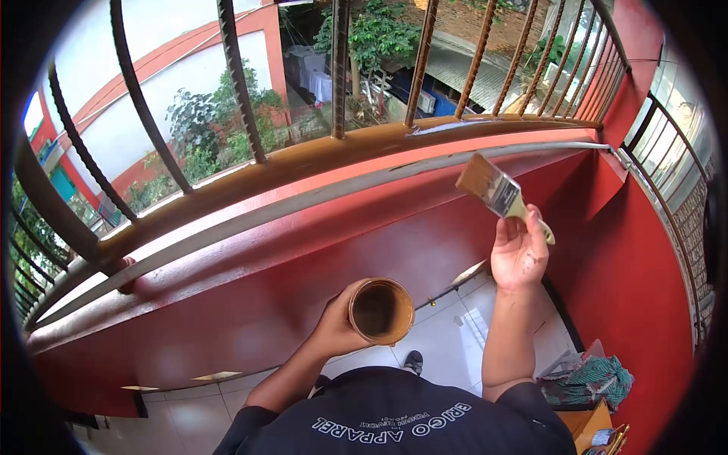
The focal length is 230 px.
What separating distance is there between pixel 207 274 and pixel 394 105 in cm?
692.7

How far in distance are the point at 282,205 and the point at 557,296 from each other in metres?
1.92

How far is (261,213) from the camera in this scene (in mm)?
273

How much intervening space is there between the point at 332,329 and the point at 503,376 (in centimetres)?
29.8

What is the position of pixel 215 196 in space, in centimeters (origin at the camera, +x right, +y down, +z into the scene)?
(-17.7, -4.2, 23.4)

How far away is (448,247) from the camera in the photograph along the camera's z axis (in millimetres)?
1618

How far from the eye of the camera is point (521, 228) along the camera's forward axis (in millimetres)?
294

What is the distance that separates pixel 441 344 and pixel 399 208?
1349 millimetres

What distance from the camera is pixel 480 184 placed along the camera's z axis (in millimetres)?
241

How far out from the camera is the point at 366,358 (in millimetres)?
1281

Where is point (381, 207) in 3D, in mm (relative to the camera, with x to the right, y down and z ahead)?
(23, -35, 328)

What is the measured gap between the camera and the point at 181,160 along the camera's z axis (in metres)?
4.15

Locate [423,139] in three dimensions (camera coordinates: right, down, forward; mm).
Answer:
(79, -127, 296)

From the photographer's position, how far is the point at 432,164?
1.136 feet

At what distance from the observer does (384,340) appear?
27.2 cm

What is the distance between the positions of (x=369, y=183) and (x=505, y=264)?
0.23m

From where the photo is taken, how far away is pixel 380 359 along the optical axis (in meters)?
1.27
